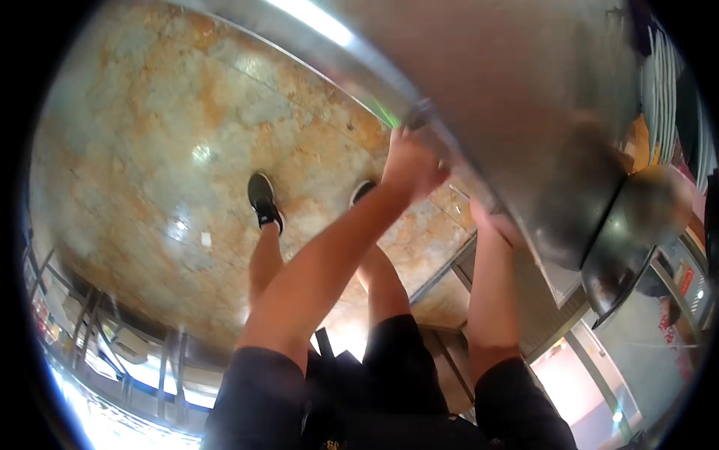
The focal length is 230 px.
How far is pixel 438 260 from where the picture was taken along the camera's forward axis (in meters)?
1.443

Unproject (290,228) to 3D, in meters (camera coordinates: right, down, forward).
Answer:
(-0.358, 0.000, 0.941)

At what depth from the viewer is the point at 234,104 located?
0.630m

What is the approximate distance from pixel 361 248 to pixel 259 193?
0.673 metres

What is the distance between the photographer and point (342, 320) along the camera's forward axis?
155.4 cm

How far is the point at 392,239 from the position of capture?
3.937ft

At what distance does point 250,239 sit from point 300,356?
34.14 inches

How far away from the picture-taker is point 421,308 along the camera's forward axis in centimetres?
184.3

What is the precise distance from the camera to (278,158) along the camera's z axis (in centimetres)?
78.8

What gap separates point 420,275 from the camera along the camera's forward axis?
56.36 inches

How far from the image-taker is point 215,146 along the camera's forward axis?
0.674m

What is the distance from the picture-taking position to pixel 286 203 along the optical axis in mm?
887

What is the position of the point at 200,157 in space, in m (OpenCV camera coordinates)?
(-0.657, -0.270, 0.659)

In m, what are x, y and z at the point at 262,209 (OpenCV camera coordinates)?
(-0.427, -0.072, 0.805)
